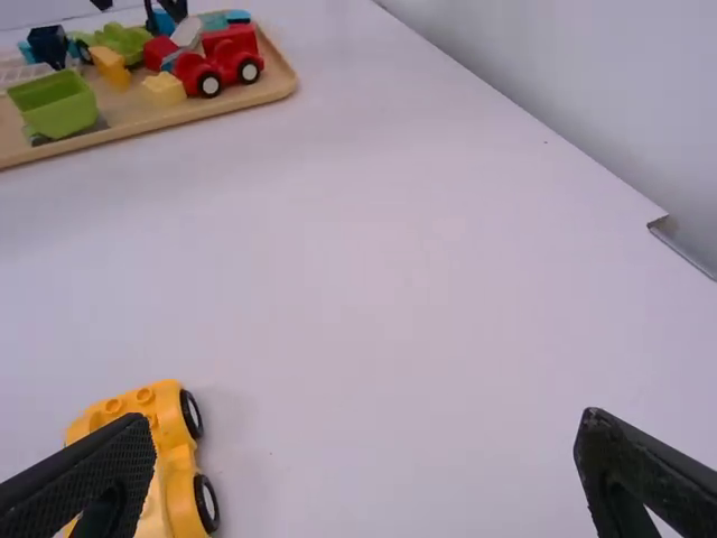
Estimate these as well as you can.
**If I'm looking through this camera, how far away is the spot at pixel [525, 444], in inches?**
~9.3 inches

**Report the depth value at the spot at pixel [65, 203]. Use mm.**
~380 millimetres

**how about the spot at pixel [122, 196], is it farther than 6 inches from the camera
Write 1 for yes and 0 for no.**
1

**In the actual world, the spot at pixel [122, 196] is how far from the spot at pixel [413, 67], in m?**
~0.356 metres

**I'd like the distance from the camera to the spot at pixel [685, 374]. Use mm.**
~258 millimetres

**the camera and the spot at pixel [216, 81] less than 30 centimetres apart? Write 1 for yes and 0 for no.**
0

